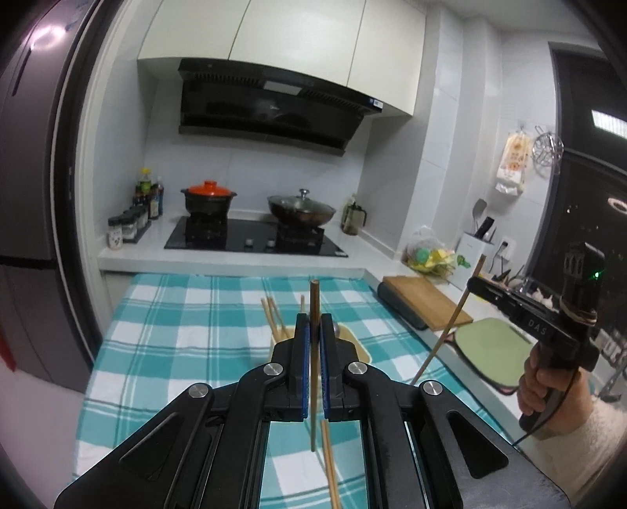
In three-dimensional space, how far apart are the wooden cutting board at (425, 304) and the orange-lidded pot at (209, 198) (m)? 0.885
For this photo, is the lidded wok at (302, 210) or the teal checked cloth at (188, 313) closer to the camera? teal checked cloth
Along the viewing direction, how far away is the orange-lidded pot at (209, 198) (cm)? 87.5
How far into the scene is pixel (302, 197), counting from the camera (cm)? 109.0
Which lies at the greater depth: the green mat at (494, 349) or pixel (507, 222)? pixel (507, 222)
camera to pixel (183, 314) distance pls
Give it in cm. 56.7
